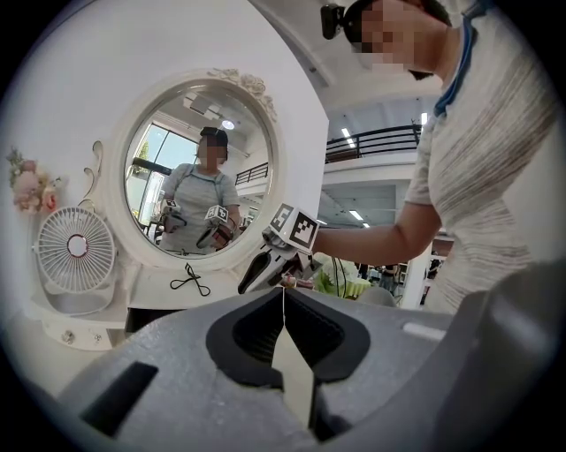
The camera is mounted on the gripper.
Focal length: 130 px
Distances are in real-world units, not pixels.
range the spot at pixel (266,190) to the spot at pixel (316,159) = 0.45 m
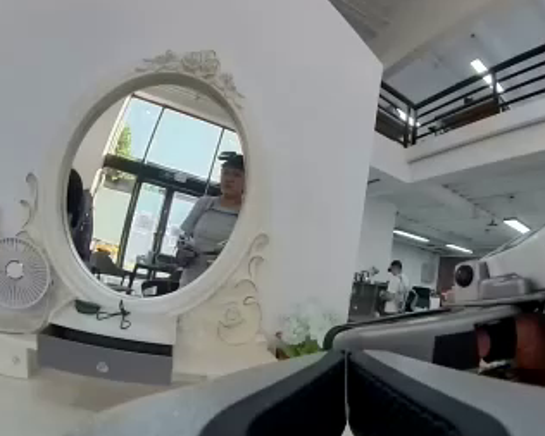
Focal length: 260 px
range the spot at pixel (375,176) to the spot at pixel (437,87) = 2.48 m
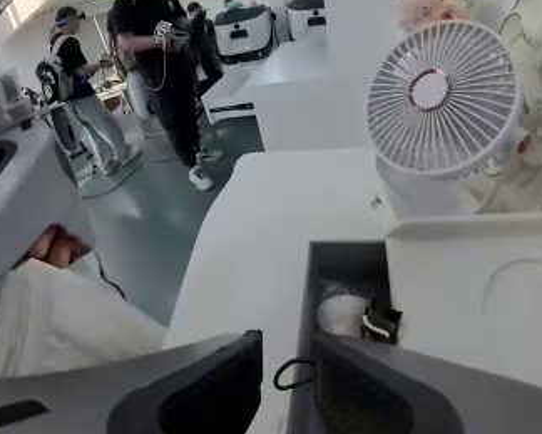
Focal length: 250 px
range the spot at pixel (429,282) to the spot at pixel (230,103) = 1.20 m
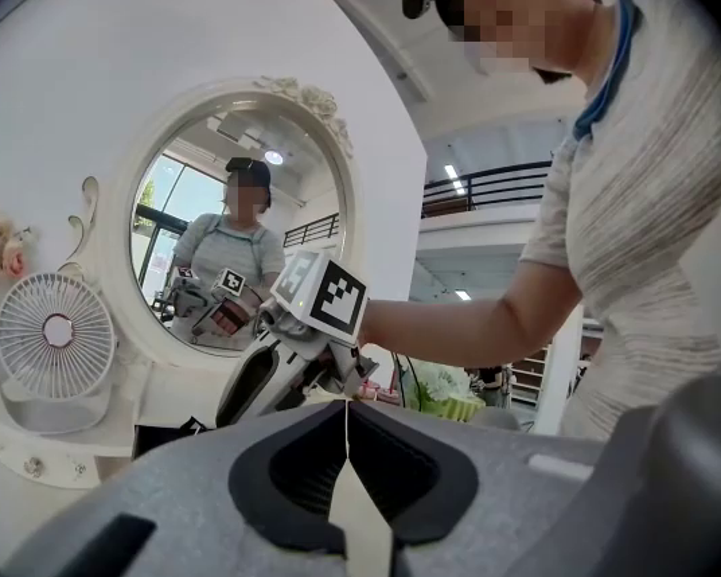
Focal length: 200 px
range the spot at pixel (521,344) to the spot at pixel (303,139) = 0.63 m
